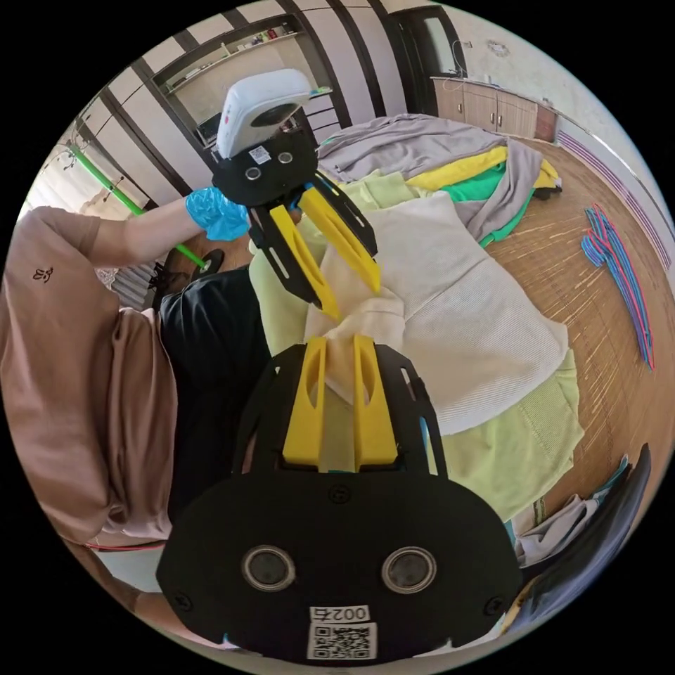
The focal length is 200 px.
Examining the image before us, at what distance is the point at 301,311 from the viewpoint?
0.756 feet

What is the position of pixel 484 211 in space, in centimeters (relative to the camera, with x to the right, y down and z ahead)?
(26.7, -23.9, 25.6)

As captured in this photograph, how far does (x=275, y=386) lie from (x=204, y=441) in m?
0.223

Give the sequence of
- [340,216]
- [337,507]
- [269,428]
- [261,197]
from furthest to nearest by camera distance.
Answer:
[340,216] > [261,197] > [269,428] > [337,507]

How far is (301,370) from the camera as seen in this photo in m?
0.092

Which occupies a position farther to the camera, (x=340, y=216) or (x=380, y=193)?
(x=380, y=193)

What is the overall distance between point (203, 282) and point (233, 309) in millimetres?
101

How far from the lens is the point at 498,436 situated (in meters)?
0.153

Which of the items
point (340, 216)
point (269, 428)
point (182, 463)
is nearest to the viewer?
point (269, 428)

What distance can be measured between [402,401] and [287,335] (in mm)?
170

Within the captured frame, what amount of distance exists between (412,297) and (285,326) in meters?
0.145

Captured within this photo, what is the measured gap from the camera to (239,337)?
0.266m

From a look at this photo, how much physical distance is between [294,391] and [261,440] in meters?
0.025

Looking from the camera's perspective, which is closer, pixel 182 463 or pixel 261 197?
pixel 261 197

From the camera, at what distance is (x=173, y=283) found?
169.4 cm

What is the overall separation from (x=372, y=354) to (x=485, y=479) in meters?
0.180

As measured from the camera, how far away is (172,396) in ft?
0.701

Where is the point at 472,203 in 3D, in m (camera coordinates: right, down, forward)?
(0.253, -0.261, 0.267)

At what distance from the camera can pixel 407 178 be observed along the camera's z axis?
0.318 meters

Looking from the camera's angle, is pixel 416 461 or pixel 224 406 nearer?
pixel 416 461

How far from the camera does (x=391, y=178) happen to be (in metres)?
0.277

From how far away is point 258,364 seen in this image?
269mm

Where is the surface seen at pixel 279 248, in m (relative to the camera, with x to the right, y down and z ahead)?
(-0.043, -0.066, 0.128)
